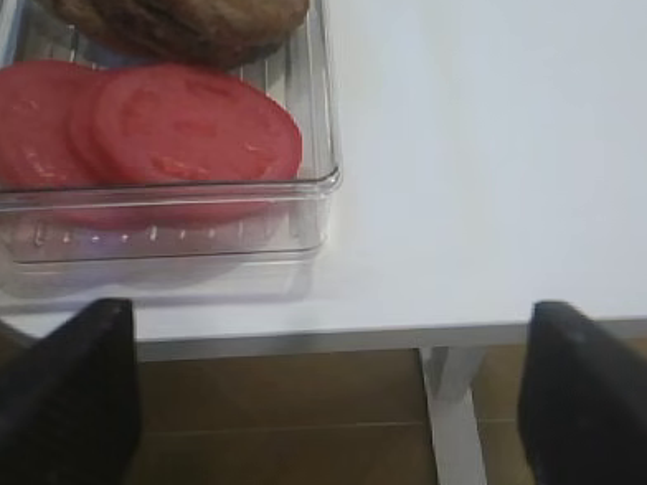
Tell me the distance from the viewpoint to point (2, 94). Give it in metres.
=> 0.29
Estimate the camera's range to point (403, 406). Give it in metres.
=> 1.22
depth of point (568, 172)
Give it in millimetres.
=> 340
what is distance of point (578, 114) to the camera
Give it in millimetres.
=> 358
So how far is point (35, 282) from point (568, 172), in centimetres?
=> 22
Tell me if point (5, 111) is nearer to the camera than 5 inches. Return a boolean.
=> false
